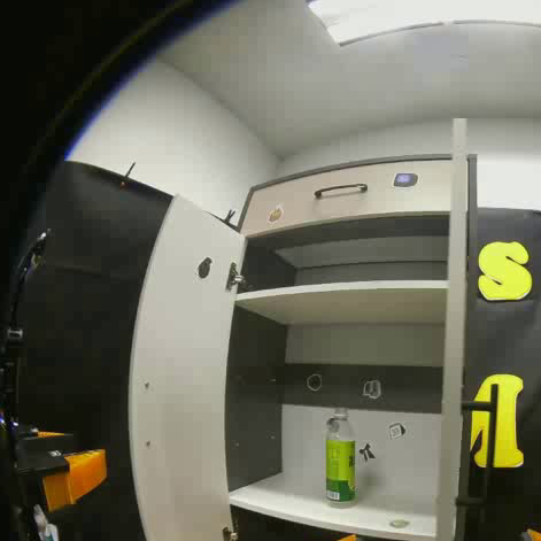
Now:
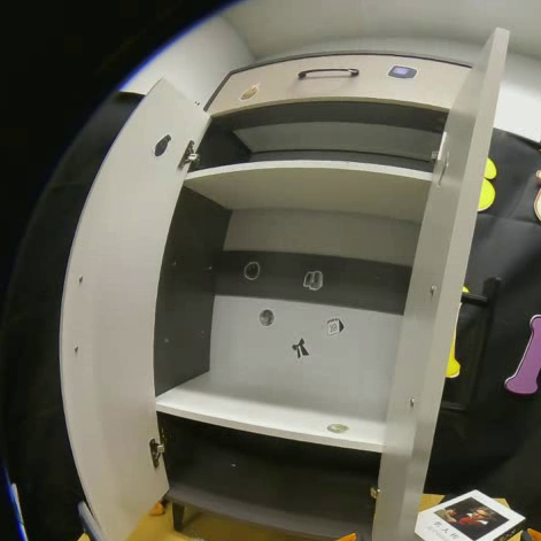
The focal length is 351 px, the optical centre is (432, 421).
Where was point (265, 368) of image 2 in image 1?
[335, 471]
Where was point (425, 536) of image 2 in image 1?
out of view
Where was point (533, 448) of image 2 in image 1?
out of view
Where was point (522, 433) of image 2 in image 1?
out of view
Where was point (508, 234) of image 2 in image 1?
out of view
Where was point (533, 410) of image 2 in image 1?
out of view
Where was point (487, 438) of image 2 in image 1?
out of view
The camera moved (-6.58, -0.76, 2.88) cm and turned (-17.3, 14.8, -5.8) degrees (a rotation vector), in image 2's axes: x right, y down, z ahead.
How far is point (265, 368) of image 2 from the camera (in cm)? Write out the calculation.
Match in image 1: (335, 471)
Lens distortion: too large to triangulate
Depth ≈ 66.0 cm
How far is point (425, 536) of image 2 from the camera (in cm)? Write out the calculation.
Match in image 1: out of view, so can't triangulate
Depth ≈ 62.7 cm
